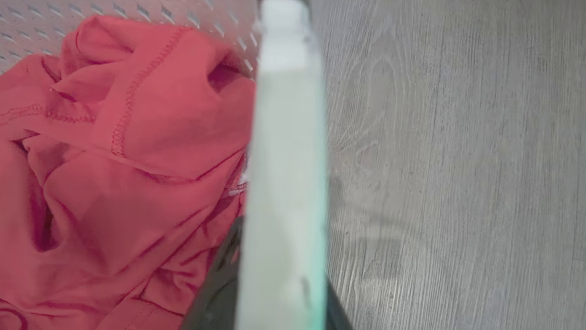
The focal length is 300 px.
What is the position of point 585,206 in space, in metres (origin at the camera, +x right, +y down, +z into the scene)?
(0.351, 0.050, 0.383)

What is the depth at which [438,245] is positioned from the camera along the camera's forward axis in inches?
14.60

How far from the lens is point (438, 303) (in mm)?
359

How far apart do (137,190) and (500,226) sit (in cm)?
40.4

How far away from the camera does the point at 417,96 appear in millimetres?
403

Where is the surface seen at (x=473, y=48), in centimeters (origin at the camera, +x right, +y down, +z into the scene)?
(23.3, -15.1, 41.7)

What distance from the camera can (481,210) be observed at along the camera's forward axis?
0.38 m

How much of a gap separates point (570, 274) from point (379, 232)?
0.745 ft

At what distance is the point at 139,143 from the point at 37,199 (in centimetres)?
7.3

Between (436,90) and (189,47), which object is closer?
(189,47)

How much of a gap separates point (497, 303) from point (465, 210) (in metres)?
0.11

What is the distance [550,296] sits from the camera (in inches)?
14.34

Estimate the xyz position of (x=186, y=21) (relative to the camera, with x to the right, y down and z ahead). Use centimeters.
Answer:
(-4.7, -6.3, 13.0)

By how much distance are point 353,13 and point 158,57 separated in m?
0.37

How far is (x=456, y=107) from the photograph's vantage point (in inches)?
15.85

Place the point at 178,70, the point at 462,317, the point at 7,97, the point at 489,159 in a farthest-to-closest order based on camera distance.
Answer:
the point at 489,159 > the point at 462,317 > the point at 7,97 > the point at 178,70

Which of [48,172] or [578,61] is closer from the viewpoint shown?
[48,172]

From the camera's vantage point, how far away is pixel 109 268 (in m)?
0.13

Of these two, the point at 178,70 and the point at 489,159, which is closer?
the point at 178,70

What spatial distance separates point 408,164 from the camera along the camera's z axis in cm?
38.8

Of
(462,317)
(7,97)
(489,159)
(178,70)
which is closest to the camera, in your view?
(178,70)

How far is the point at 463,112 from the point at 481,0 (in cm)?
16.2

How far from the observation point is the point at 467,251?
1.216ft
